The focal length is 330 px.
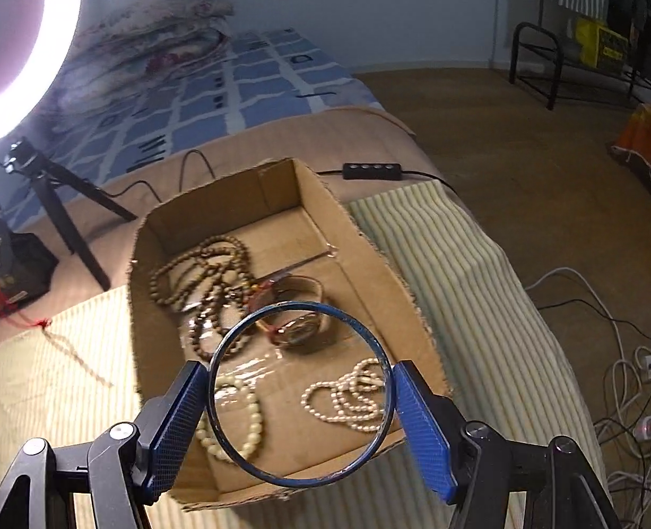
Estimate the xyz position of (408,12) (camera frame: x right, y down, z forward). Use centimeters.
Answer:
(43.9, -125.3, 123.4)

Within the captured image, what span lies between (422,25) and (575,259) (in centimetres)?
137.2

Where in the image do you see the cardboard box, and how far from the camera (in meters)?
[375,267], 0.226 meters

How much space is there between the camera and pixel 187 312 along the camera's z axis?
0.893 feet

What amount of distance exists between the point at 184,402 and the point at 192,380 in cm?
1.2

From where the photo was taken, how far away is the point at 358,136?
442 millimetres

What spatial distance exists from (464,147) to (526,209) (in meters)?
0.317

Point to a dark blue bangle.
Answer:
(301, 482)

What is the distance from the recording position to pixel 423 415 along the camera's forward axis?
3.23 inches

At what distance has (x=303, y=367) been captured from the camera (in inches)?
9.18

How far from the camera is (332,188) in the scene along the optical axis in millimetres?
371

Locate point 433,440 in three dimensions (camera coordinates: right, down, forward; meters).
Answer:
(0.029, 0.045, 0.073)

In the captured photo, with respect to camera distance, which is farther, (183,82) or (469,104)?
(469,104)

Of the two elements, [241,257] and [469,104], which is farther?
[469,104]

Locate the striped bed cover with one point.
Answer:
(444,257)

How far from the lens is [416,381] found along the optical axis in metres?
0.098

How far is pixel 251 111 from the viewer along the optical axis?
1.871 ft

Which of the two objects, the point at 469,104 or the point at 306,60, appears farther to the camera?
the point at 469,104

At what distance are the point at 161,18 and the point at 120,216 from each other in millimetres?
734

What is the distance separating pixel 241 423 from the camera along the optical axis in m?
0.209
